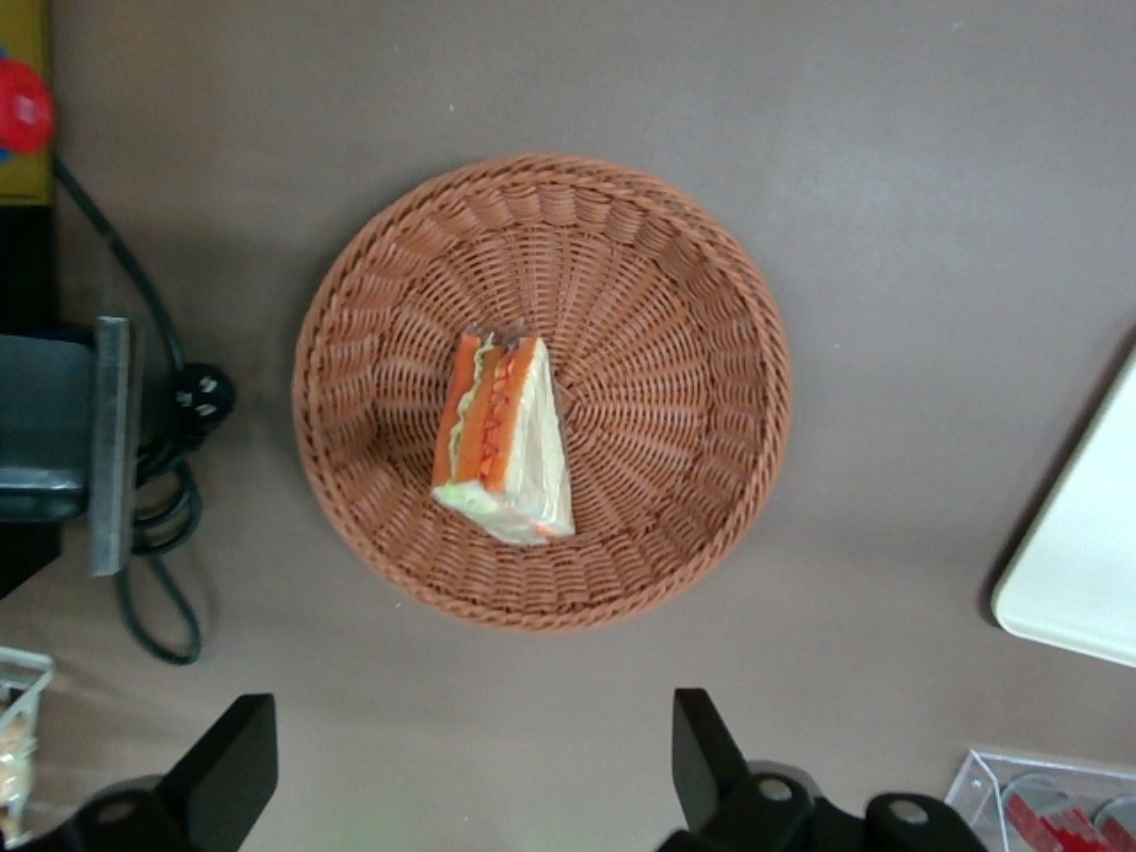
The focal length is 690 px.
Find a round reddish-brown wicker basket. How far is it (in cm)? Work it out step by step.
Pixel: (693, 267)
Edges: (291, 394), (790, 394)
Size in pixels = 790 - 291 = 499 px
Real size ≈ 29.0 cm
Depth = focal length * real size / size in pixels = 690 * 29.0 / 499 = 40.1 cm
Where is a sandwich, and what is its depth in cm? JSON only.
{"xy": [501, 441], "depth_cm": 34.8}
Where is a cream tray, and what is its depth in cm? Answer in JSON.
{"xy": [1087, 568], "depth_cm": 52.4}
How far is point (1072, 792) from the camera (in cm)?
60.0
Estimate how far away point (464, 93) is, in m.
0.394
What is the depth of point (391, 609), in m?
0.500
